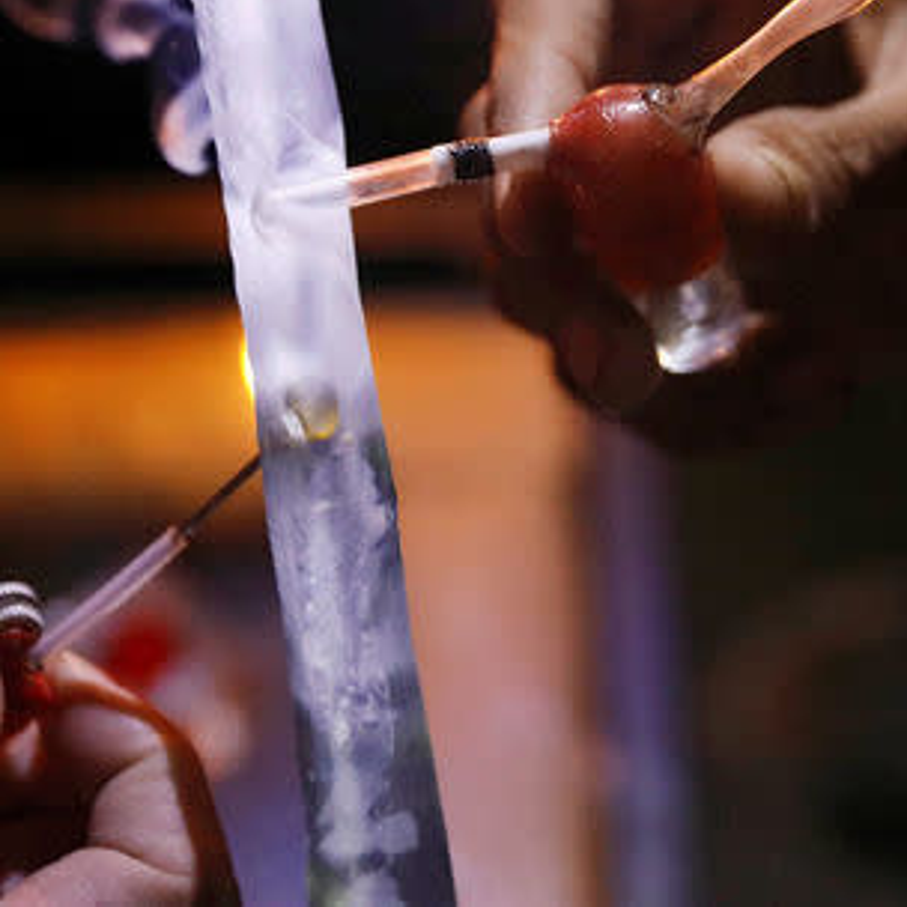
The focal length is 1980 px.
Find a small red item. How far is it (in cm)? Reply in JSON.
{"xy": [636, 189], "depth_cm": 38.3}
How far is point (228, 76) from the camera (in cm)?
39.9
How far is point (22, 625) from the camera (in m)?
0.410
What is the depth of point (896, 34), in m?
0.531
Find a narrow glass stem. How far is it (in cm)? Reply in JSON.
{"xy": [789, 31], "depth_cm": 40.5}
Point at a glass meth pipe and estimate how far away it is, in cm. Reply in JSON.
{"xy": [634, 174], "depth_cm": 38.2}
